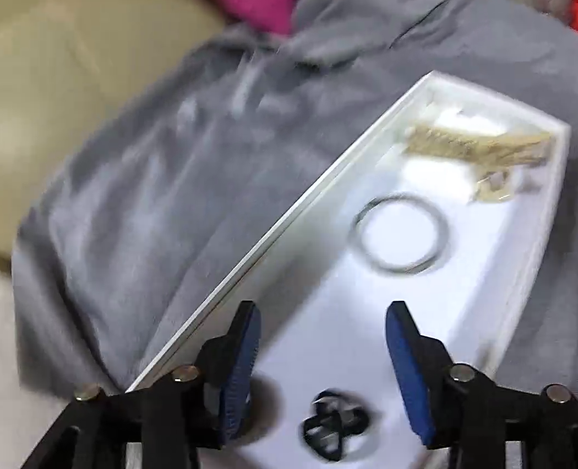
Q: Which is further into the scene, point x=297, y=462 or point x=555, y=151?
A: point x=555, y=151
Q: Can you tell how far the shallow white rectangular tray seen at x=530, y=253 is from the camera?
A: 153 mm
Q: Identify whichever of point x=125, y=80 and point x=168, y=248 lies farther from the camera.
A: point x=125, y=80
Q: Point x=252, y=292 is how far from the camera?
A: 191 mm
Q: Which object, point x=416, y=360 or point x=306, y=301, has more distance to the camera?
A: point x=306, y=301
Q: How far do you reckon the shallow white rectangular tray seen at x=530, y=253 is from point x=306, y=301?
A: 134 mm
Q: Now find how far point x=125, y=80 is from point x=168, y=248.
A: 255 mm
